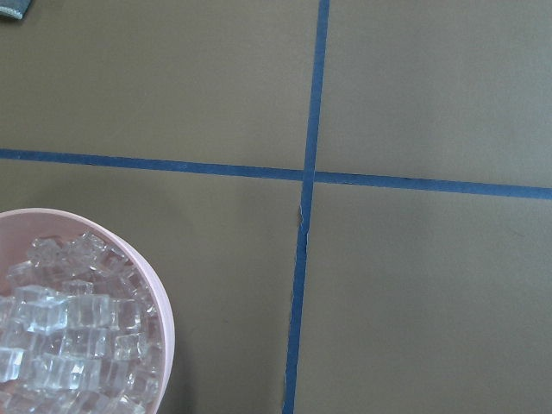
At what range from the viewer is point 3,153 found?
0.400 meters

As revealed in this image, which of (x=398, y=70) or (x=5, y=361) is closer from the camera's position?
(x=5, y=361)

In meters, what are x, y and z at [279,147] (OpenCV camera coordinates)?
(0.003, -0.055, 0.376)

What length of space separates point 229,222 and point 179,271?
0.211ft

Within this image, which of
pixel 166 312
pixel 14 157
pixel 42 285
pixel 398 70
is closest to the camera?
pixel 166 312

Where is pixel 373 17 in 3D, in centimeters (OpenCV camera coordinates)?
(9.3, -18.1, 38.3)

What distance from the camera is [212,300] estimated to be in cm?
36.4

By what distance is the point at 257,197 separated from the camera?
0.372 metres

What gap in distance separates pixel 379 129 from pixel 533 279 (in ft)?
0.610

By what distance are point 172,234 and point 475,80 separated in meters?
0.315

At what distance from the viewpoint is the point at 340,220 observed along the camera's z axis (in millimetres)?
362

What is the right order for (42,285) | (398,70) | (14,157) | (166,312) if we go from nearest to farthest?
1. (166,312)
2. (42,285)
3. (398,70)
4. (14,157)

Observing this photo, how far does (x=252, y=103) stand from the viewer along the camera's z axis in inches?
15.10

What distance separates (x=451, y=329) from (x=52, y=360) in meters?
0.326

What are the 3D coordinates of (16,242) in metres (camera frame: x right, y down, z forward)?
(-0.212, 0.030, 0.325)

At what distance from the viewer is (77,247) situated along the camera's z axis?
332 millimetres

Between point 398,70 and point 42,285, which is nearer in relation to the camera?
point 42,285

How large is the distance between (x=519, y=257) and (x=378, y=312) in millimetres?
131

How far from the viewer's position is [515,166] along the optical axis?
1.163 ft

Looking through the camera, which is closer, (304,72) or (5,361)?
(5,361)

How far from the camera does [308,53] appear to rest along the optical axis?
385mm

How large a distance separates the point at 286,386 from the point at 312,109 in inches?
9.96

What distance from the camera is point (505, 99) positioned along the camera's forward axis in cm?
36.2
